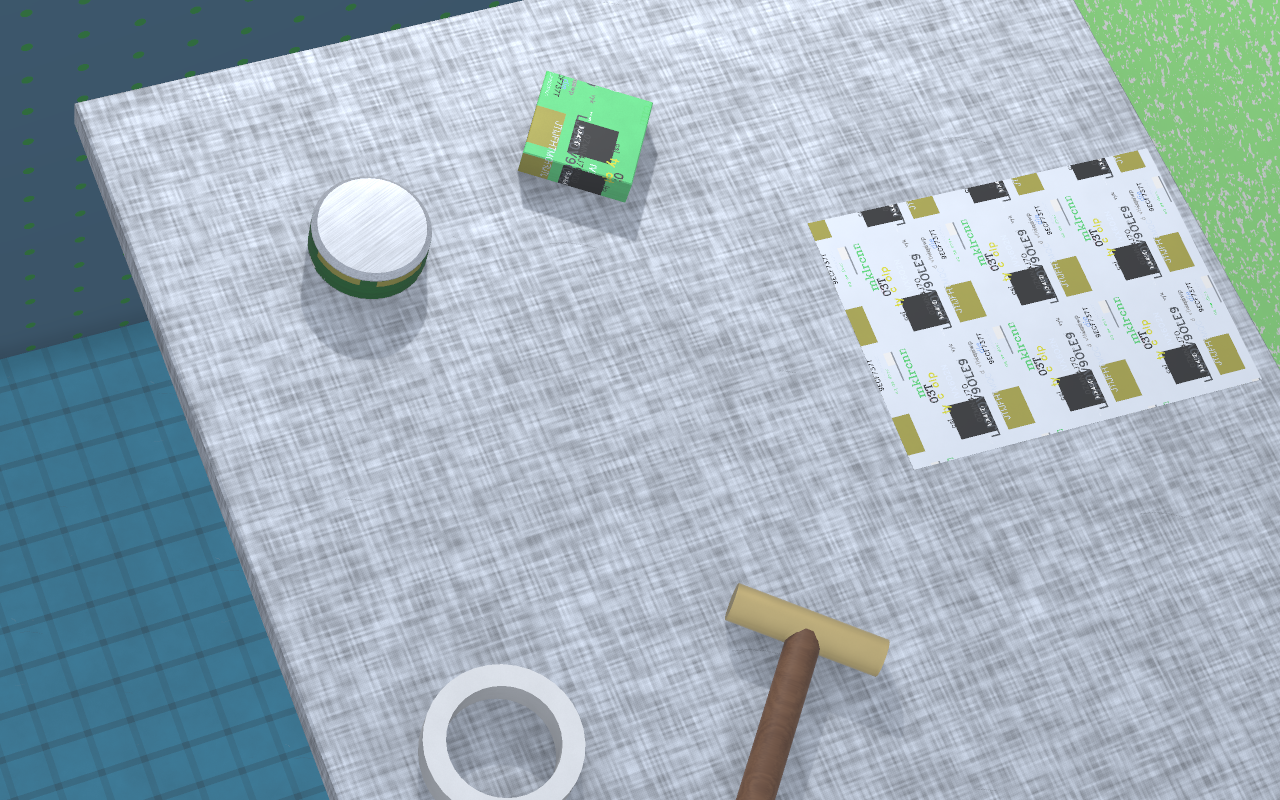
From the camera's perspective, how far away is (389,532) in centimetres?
171.8

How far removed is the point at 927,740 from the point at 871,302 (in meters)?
0.339

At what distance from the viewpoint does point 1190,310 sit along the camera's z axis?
1.935 m

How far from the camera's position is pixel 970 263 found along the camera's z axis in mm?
1914

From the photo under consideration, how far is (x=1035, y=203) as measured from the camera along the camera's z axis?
1951 millimetres

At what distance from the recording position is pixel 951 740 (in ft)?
5.686

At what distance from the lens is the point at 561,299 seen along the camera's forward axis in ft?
5.996

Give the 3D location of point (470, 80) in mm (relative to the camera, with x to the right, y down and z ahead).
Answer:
(-126, -238, 1897)

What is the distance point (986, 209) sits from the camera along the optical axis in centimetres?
193.9

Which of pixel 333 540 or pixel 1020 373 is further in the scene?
pixel 1020 373

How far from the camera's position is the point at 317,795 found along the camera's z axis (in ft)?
8.382

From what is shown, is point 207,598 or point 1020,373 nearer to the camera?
point 1020,373

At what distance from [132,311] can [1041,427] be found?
120.6cm

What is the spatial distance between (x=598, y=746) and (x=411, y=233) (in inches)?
15.16

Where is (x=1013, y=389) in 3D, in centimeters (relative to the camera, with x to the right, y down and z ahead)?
(27.4, -0.8, 187.1)

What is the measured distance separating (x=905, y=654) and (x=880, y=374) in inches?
8.56
